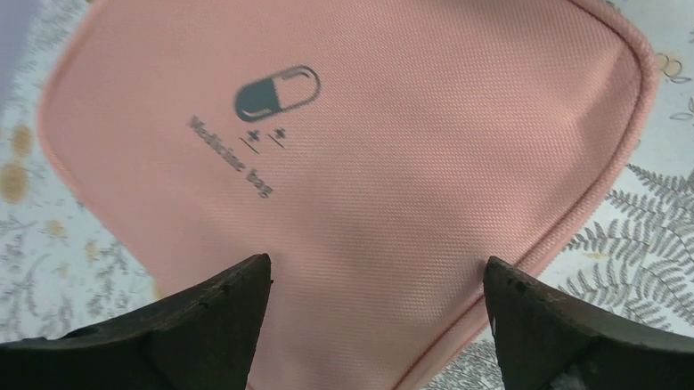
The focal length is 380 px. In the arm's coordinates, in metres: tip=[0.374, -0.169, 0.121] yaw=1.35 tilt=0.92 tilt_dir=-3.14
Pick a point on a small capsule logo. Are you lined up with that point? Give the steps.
Small capsule logo: at (279, 93)
Where the gripper would land, going straight down: (381, 262)
Gap right in the image: about -0.046 m
Gap up in the image: about 0.075 m
Image right, in the arm's axes = (cos(yaw), sin(yaw)) = (cos(1.35), sin(1.35)) = (0.219, 0.976)
Image up, in the arm's axes = (-sin(yaw), cos(yaw)) = (-0.976, 0.219)
Move = gap right * image right + gap up * image up = -0.046 * (0.219, 0.976) + 0.075 * (-0.976, 0.219) = (-0.083, -0.028) m
New position = tip + move = (0.374, -0.169) + (-0.083, -0.028) = (0.291, -0.197) m
Length of the move = sqrt((-0.083)^2 + (-0.028)^2) = 0.088 m
Lined up (within 0.02 m)? 0.088 >= 0.02, so no
